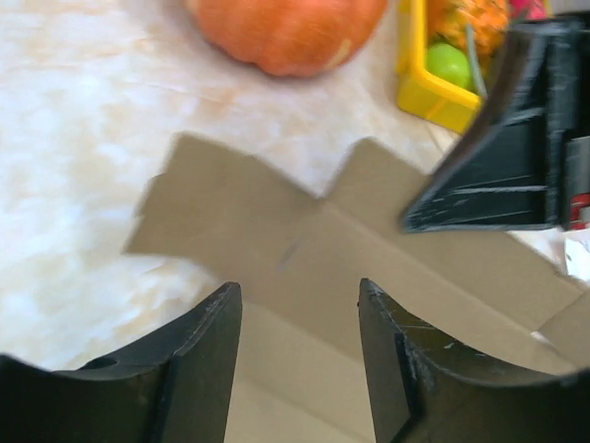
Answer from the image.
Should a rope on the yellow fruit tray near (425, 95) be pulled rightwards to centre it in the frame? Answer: no
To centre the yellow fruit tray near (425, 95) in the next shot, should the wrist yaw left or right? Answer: right
